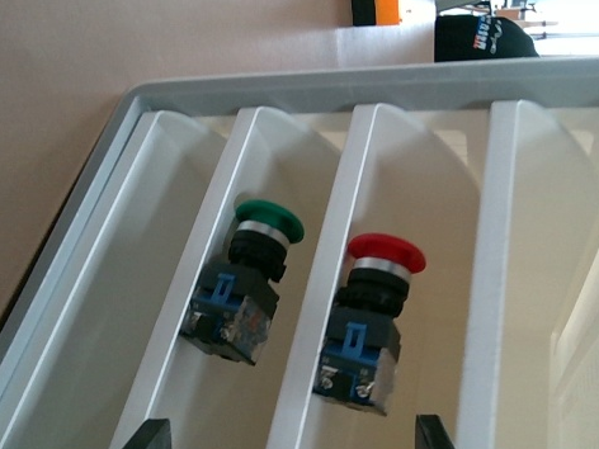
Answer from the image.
Input: distance camera the green-capped button at [244, 282]
[1] 23.0 centimeters
[2] 96.1 centimeters
[3] 47.0 centimeters
Output: [1]
Input: between the red-capped button at [367, 320] and the spot at pixel [140, 195] which is further from camera
[1] the red-capped button at [367, 320]
[2] the spot at pixel [140, 195]
Output: [2]
Input: distance from camera to the spot at pixel [578, 140]?
[1] 42.0 centimeters
[2] 76.2 centimeters
[3] 138.2 centimeters
[4] 23.2 centimeters
Output: [4]
Input: Report the point-to-point distance between the spot at pixel [543, 169] and the green-capped button at [244, 282].
[1] 7.8 centimeters
[2] 16.0 centimeters
Output: [2]
Input: How far is the red-capped button at [367, 320] from the spot at pixel [420, 170]?
[1] 9.7 centimeters
[2] 4.8 centimeters
[3] 19.2 centimeters
Output: [1]
Input: how far apart the spot at pixel [50, 266] and the spot at pixel [547, 324]
[1] 38.8 centimeters
[2] 20.9 centimeters
Output: [1]
Input: I'm checking: the spot at pixel [420, 170] further than 50 centimeters from the camera?
[1] No
[2] Yes
Output: [1]
